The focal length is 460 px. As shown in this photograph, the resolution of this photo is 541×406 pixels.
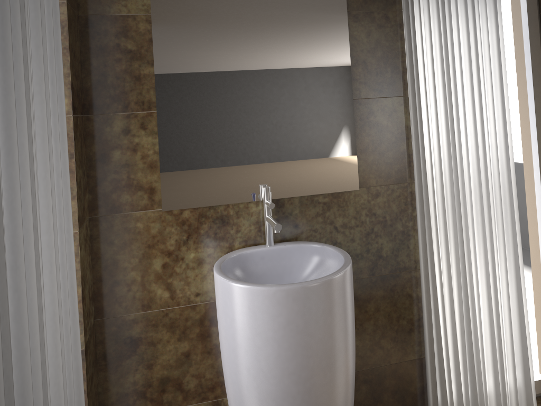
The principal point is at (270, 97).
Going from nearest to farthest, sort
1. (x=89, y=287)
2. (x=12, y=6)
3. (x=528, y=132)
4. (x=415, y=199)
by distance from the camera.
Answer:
1. (x=12, y=6)
2. (x=89, y=287)
3. (x=415, y=199)
4. (x=528, y=132)

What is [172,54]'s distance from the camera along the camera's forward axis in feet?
5.52

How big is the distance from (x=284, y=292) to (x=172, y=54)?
35.5 inches

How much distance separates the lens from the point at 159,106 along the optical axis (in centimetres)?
166

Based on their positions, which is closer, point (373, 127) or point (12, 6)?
point (12, 6)

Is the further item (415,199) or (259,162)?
(415,199)

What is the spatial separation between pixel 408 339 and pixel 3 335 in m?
1.68

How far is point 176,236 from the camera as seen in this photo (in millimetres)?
1666

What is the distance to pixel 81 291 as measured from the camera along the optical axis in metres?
1.40

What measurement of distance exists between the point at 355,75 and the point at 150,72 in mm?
802

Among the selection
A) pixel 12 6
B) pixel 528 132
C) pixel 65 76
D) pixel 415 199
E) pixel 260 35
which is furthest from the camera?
pixel 528 132

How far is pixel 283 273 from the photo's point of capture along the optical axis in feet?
5.49

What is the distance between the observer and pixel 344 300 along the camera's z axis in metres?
1.39

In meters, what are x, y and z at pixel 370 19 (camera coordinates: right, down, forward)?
(0.41, -0.32, 1.87)

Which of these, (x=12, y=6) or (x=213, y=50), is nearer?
(x=12, y=6)

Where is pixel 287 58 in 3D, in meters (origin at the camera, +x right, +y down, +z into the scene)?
(0.06, -0.15, 1.78)

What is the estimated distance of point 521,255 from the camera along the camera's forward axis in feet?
6.43

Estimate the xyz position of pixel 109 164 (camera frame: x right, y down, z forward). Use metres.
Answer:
(-0.57, 0.24, 1.62)

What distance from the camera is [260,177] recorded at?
1737mm

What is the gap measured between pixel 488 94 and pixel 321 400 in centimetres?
135

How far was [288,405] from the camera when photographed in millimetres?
1303

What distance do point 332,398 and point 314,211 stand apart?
63 cm

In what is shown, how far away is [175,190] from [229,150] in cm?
24
